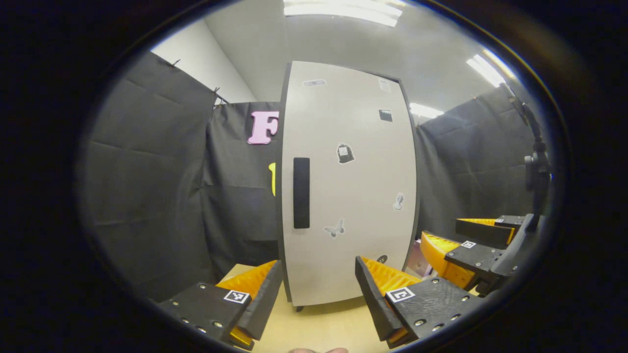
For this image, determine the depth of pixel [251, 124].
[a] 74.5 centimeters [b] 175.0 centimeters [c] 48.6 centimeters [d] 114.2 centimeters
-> d
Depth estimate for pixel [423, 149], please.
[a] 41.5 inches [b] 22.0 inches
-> a
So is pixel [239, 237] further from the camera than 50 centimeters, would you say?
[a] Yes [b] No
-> a
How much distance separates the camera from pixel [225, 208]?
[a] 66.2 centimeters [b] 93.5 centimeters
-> b
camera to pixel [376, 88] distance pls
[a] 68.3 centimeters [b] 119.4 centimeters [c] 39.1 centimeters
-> c
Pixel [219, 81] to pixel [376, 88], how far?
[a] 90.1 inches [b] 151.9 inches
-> a
